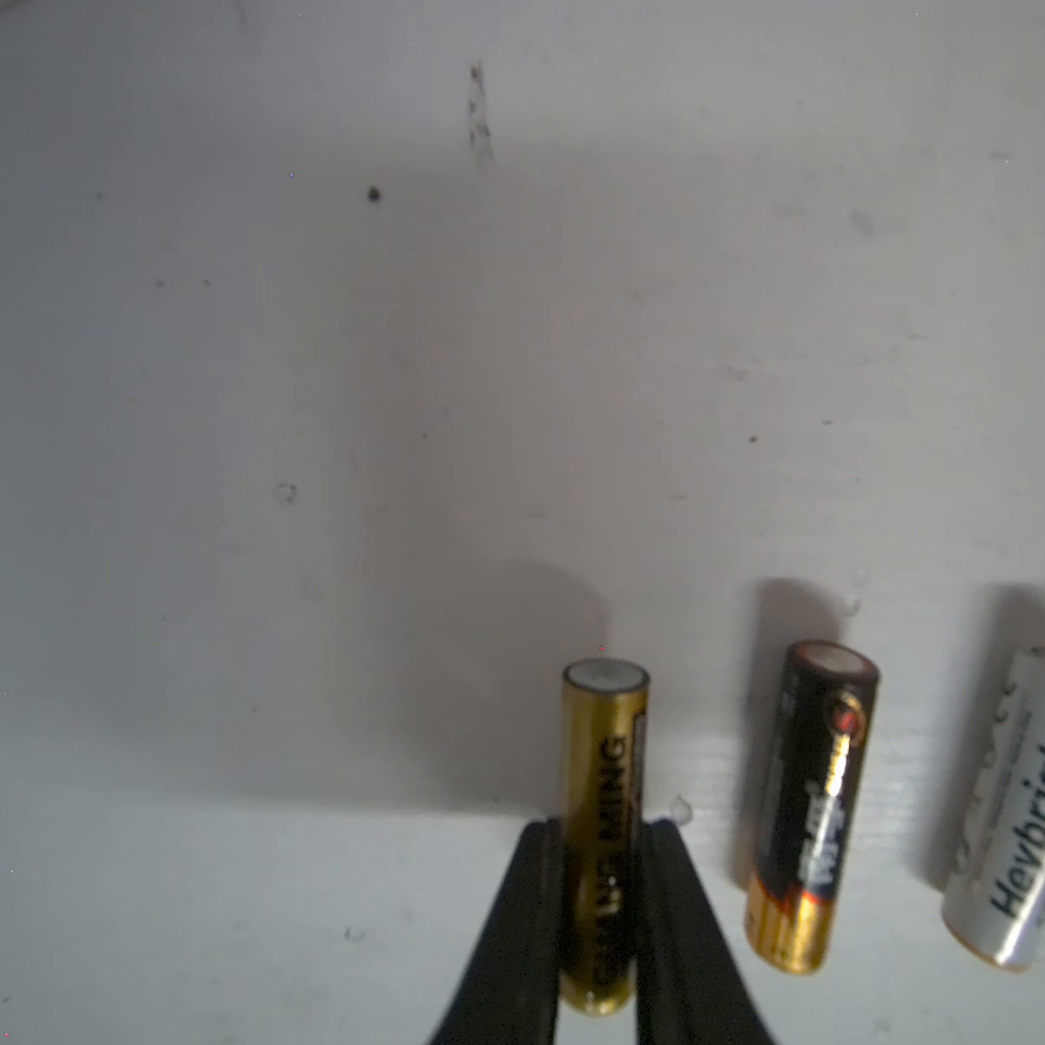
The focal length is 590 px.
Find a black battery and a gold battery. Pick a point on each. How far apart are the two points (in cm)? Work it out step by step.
Black battery: pixel (815, 797), depth ≈ 8.9 cm
Gold battery: pixel (603, 734), depth ≈ 8.0 cm
Offset in the image plane ≈ 3.4 cm
Depth offset = 8.9 − 8.0 = 0.9 cm
Straight-line distance = √(offset in the image plane² + depth offset²) = √(3.4² + 0.9²) = 3.5 cm
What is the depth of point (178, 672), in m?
0.099
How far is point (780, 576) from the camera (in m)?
0.096
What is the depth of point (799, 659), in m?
0.091
